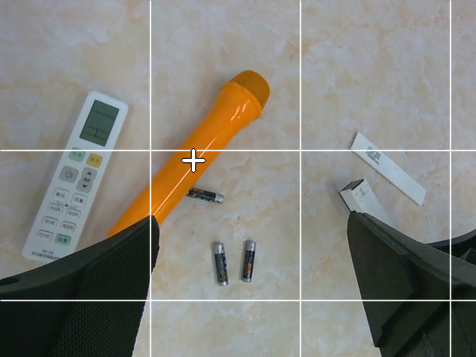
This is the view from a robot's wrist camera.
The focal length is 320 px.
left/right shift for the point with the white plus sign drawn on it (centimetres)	6.0 left
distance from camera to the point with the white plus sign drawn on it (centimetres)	30.1
